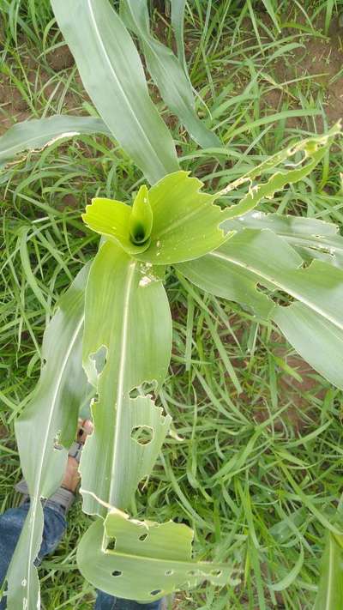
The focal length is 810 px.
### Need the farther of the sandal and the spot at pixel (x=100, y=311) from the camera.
The sandal is further.

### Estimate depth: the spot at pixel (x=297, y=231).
1.60 m from the camera.

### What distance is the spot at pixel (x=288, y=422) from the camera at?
Roughly 1.91 m.

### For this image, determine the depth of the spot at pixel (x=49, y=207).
1.85 m from the camera.

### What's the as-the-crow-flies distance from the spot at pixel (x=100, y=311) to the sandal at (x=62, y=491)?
~0.74 m

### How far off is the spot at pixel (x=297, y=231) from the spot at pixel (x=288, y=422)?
0.52 m or so.

